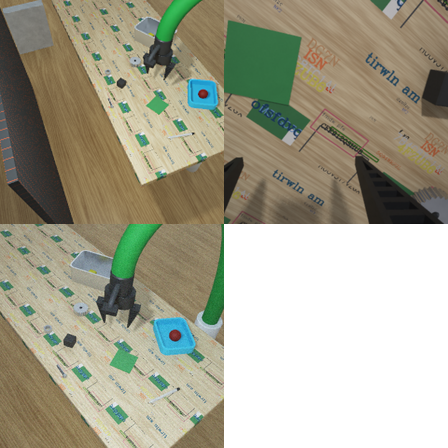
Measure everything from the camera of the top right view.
Question: sideways and vertical correction to aim the gripper at the gear at (x=437, y=203) in cm? Just the number. Count right and up as positive.
Answer: 15.0, -11.5

Question: What's the horizontal offset of the tile at (x=259, y=63) from the tool tip in this view in cm? Just the number. Count right as positive.
Answer: -4.4

Question: Forward gap along the tool axis between gripper tips and the gear at (x=437, y=203) in cm? Just the number.
Answer: 9.3

Question: How far does the TCP still need to travel forward to reach the level of the tile at (x=259, y=63) in cm? Just the number.
Answer: 10.9

Question: State the up/down offset of the tile at (x=259, y=63) from the gripper's pointing line in the gripper frame. I need it in cm. Just the number. Count up as positive.
Answer: 4.3

